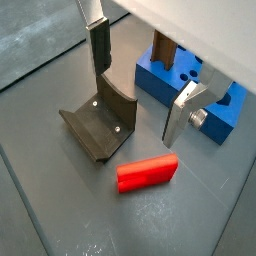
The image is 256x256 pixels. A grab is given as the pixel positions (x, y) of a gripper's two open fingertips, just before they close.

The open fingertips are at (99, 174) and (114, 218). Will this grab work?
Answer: No

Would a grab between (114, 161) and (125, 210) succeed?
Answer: No

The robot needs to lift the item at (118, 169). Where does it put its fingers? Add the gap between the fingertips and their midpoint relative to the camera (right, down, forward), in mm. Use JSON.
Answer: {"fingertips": [[137, 156], [154, 196]], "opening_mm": 61, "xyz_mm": [36, 63, 274]}

